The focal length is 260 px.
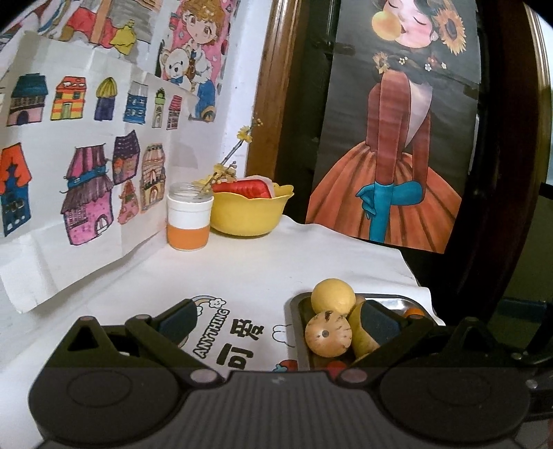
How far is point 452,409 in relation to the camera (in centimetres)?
3.8

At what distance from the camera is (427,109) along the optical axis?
2.273ft

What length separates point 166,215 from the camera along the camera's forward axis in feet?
1.388

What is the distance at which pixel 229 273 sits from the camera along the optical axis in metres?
0.383

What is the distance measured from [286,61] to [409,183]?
569 millimetres

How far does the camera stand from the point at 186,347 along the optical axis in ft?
0.757

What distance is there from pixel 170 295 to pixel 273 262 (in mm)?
193

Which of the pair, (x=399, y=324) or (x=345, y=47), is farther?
(x=345, y=47)

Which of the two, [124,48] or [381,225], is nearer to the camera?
[124,48]

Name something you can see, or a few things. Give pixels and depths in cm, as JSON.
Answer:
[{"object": "yellow bowl", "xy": [249, 214], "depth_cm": 46.8}]

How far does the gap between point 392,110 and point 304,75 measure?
31.3 centimetres

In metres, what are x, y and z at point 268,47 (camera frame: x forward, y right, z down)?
(0.513, -0.027, -0.488)

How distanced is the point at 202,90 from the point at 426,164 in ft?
2.445

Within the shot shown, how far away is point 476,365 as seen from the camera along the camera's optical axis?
0.051 metres

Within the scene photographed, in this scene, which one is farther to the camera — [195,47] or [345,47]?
[345,47]

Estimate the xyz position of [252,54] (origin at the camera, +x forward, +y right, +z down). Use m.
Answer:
(0.529, -0.068, -0.478)

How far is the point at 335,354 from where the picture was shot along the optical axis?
235 mm

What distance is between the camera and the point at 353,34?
631 mm
